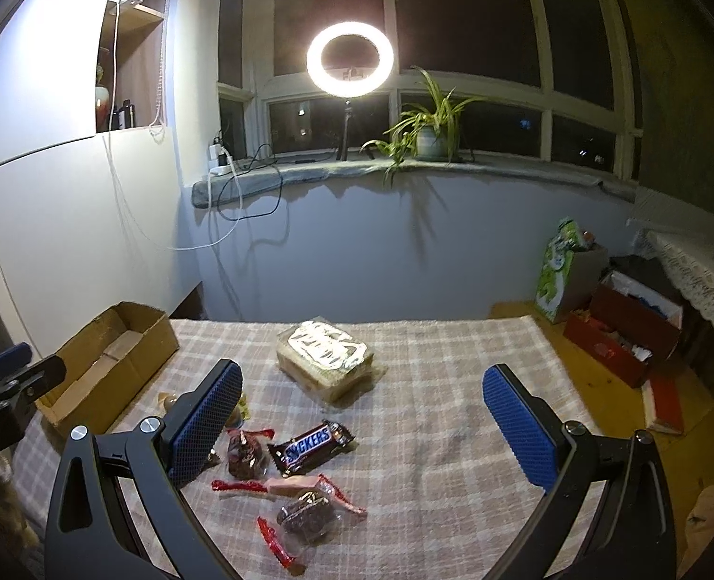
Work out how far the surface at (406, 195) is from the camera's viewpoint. around 75 centimetres
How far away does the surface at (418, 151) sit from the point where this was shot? around 70 centimetres
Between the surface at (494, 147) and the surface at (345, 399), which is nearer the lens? the surface at (345, 399)
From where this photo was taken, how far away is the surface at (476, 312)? around 91 centimetres
